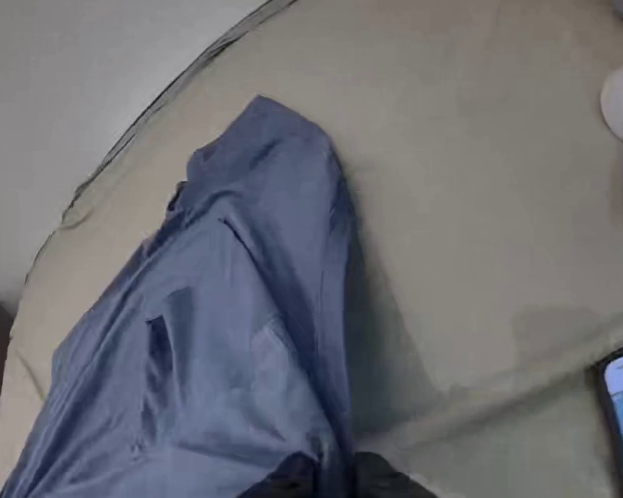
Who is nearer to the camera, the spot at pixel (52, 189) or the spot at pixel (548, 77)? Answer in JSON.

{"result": "spot at pixel (548, 77)"}

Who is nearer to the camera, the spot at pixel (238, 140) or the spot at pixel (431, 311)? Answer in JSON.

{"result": "spot at pixel (431, 311)"}

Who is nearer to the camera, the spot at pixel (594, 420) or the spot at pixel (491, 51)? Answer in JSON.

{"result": "spot at pixel (594, 420)"}

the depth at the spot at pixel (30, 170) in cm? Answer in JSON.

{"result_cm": 115.0}

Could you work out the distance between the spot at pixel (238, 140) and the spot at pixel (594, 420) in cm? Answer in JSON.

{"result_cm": 47.3}

